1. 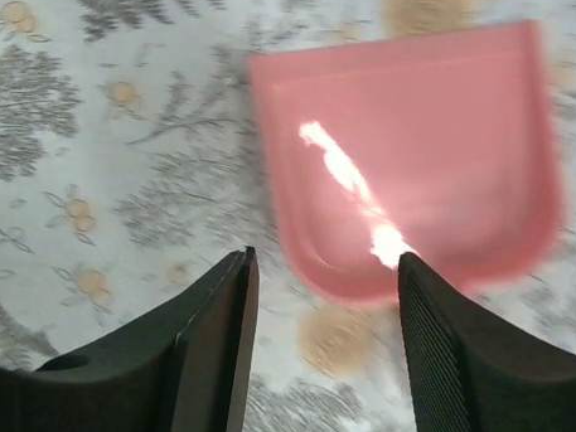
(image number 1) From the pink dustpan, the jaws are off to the left as seen in the photo.
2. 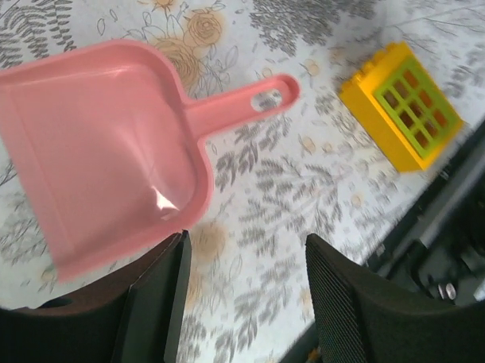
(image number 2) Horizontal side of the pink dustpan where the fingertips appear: right
